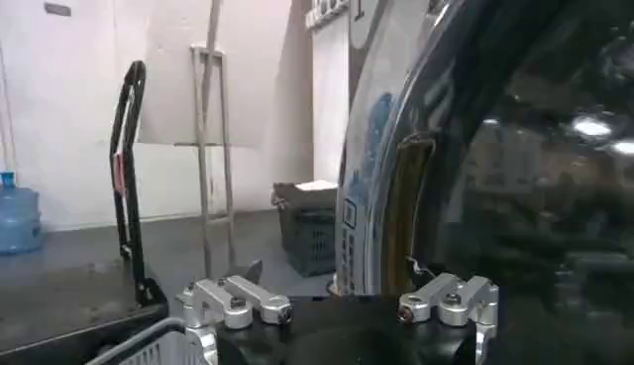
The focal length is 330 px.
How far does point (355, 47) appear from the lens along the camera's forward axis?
35.3 centimetres

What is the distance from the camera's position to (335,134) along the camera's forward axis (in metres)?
2.014

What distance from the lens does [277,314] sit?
5.28 inches
